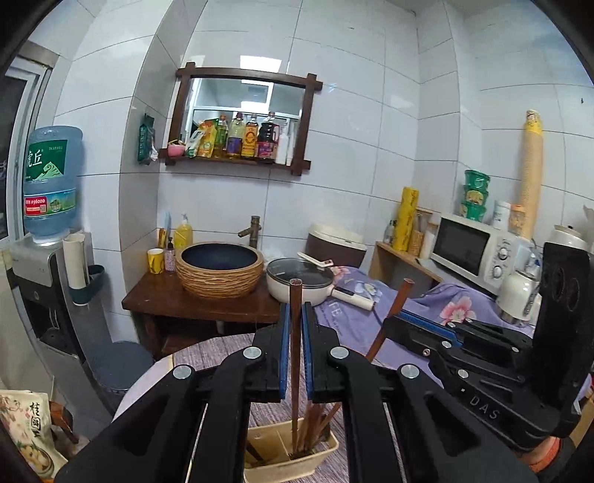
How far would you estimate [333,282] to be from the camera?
36.03 inches

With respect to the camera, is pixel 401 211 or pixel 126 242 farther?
pixel 401 211

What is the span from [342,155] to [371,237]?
52.3 centimetres

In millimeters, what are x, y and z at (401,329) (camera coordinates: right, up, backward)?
(66, -51, -128)

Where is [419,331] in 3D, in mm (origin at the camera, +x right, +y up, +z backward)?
(75, -50, -119)

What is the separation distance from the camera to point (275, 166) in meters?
1.018

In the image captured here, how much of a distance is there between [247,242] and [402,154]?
1064 millimetres

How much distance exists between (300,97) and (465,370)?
127.1cm

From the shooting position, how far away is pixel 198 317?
0.759 metres

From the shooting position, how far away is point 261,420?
0.388 m

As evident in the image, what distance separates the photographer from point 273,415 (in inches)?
16.04

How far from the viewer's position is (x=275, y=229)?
1197 mm

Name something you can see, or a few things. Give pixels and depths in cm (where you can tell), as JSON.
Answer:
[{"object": "white pot", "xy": [315, 294], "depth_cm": 84.4}, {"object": "wooden stand", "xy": [193, 302], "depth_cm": 79.4}, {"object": "woven basin", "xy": [219, 269]}, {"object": "brown chopstick", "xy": [295, 356]}, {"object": "water dispenser", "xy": [48, 185]}, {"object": "microwave", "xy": [471, 250], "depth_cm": 75.4}]

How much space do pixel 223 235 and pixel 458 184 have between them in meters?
1.265

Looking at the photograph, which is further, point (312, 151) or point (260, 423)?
point (312, 151)

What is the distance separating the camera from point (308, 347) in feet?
0.273

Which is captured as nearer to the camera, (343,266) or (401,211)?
(343,266)

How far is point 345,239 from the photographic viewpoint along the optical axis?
1.062 metres
